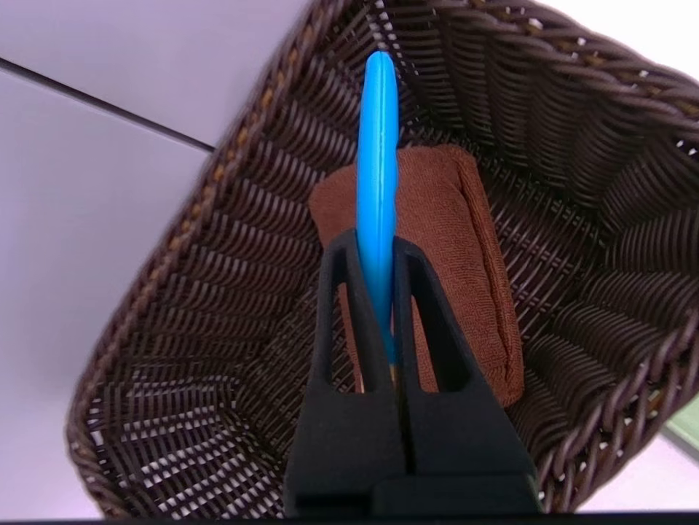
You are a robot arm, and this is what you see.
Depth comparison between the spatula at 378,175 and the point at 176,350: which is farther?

The point at 176,350.

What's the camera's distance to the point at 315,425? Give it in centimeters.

7.9 cm.

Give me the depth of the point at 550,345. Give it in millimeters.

223 mm.

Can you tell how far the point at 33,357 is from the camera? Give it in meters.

0.233 m.

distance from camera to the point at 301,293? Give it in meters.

0.305 m.

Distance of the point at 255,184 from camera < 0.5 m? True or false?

True.

